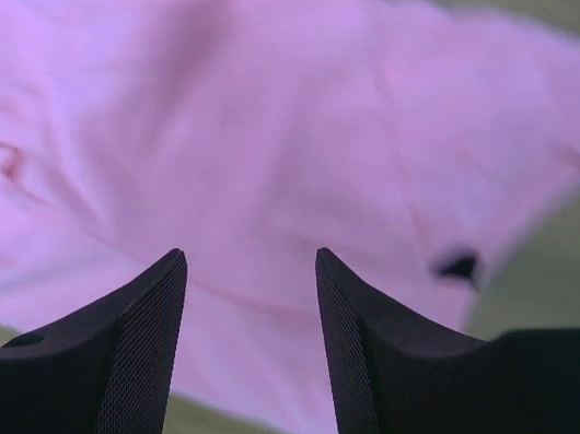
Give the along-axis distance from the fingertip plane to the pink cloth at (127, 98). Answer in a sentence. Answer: Measured along the approach axis, the fingertips are short of the pink cloth at (127, 98) by 9.6 centimeters.
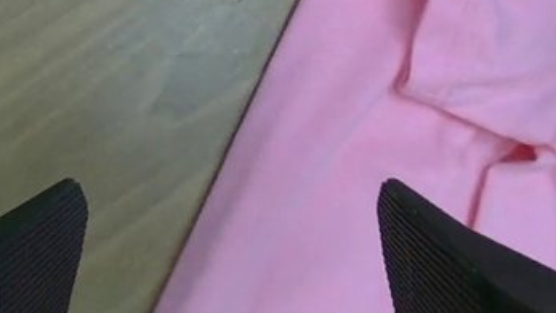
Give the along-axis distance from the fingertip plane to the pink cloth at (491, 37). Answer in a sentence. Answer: Measured along the approach axis, the fingertips are short of the pink cloth at (491, 37) by 14.1 centimeters.
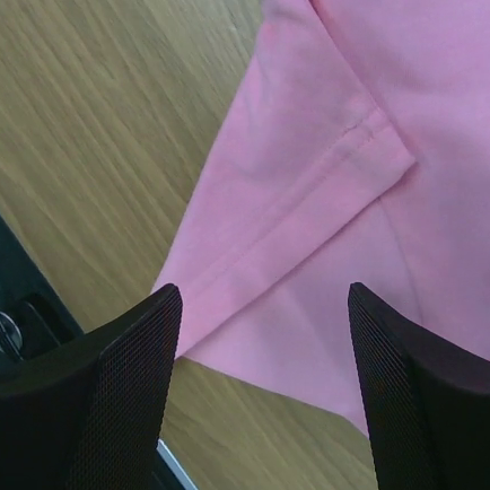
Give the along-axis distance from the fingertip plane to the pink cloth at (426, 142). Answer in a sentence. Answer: Measured along the approach axis, the fingertips are short of the pink cloth at (426, 142) by 4.2 centimeters.
